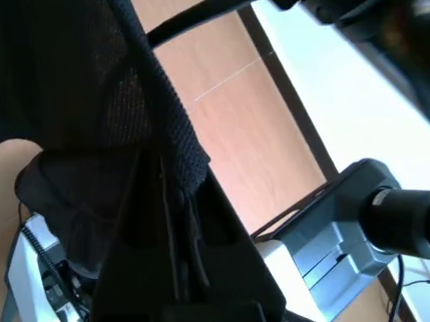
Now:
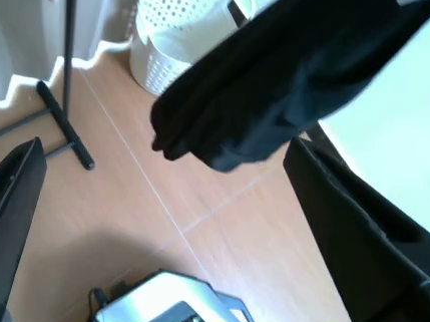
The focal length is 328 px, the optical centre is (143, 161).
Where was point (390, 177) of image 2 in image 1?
[330, 95]
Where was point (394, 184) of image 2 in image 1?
[332, 102]
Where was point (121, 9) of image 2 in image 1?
out of view
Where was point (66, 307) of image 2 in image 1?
[4, 219]
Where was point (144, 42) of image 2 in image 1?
out of view
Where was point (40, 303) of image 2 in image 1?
out of view
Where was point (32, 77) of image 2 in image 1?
out of view
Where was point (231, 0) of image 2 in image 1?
out of view
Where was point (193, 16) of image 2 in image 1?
out of view
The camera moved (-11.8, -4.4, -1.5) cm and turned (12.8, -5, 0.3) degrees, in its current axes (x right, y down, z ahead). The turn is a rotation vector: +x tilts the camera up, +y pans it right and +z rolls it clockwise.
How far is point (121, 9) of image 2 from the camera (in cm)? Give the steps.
Same point in image 1: out of view, so can't triangulate
Estimated depth ≈ 118.5 cm
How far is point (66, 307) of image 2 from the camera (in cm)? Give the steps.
Same point in image 1: (4, 219)
Lens distortion: small
With the camera's turn undone = (4, 219) rotated by (-12.8, 5, -0.3) degrees = (29, 296)
Shift in x = 29 − 66 = -37 px
Pixels from centre = 29 − 143 = -114 px
Depth = (focal length × move right − pixels from centre × move ahead) ÷ shift = (328 × (-11.8) − (-114) × (-1.5)) ÷ (-37) = (-3870.4 − 171) ÷ (-37) = -4041.4 ÷ (-37) = 109.2 cm
